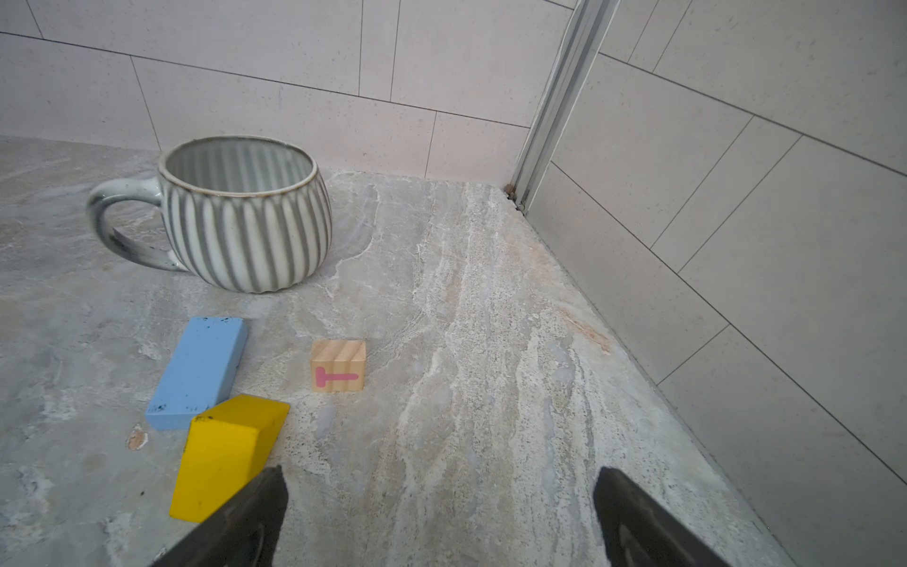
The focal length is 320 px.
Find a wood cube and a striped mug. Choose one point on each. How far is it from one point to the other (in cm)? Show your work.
Wood cube: at (339, 366), depth ≈ 18.0 cm
Striped mug: at (245, 221), depth ≈ 18.2 cm
Gap across the image ≈ 9.4 cm
Depth gap = 18.2 − 18.0 = 0.2 cm
Straight-line distance = √(gap across the image² + depth gap²) = √(9.4² + 0.2²) = 9.4 cm
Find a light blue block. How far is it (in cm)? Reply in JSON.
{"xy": [198, 371], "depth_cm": 17.0}
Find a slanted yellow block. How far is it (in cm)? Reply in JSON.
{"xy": [221, 457], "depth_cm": 14.0}
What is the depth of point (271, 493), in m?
0.086
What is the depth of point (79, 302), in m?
0.199
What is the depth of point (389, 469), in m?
0.173
